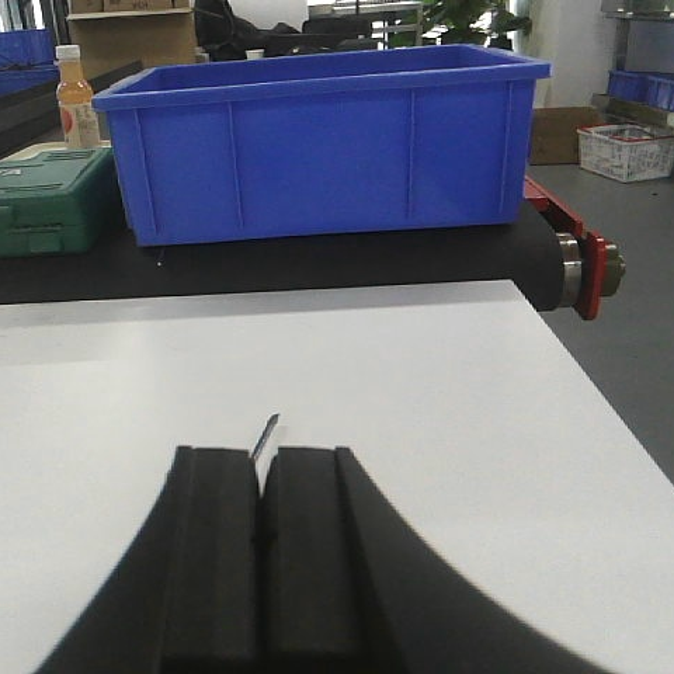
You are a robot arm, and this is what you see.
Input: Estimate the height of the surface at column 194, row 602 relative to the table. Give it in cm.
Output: It's 22.9 cm up.
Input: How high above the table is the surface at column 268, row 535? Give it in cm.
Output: Its height is 22.6 cm.
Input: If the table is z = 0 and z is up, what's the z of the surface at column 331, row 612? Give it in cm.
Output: Its height is 22.6 cm.
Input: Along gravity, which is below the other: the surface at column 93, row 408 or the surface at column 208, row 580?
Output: The surface at column 93, row 408 is lower.
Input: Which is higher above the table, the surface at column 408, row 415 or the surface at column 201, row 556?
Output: It's the surface at column 201, row 556.
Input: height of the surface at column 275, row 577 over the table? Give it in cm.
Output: Its height is 22.7 cm.
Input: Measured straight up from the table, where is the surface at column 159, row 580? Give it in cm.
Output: Its height is 23.0 cm.
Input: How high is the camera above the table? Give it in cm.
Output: The camera is at 29.1 cm.
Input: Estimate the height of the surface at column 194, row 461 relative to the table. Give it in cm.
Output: It's 22.7 cm up.
